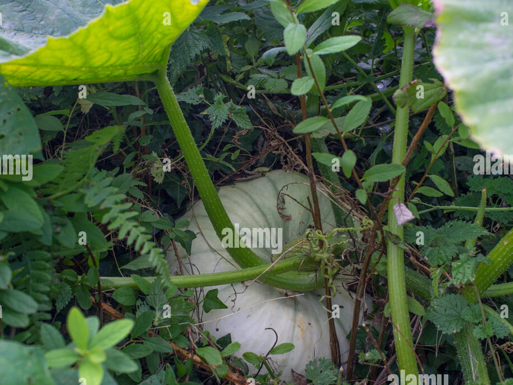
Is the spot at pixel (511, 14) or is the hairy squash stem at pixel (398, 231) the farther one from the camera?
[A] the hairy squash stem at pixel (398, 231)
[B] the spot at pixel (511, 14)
A
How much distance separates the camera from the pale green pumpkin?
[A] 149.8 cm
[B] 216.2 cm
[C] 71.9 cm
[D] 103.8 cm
D
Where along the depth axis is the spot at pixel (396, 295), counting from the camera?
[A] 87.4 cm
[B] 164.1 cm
A
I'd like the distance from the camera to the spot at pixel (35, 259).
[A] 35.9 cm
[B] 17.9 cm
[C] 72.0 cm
C
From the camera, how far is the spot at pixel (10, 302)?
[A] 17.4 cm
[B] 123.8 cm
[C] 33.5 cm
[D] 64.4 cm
D
